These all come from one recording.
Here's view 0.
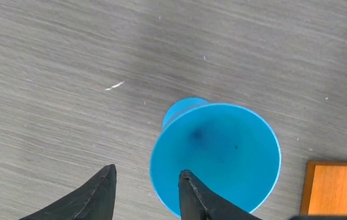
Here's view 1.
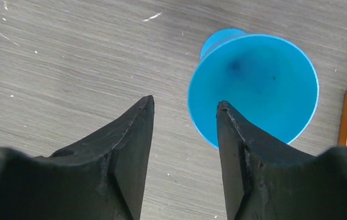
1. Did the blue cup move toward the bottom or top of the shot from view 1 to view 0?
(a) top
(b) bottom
(b) bottom
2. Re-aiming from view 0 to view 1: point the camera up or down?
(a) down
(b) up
(a) down
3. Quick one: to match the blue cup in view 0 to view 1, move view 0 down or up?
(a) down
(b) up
(b) up
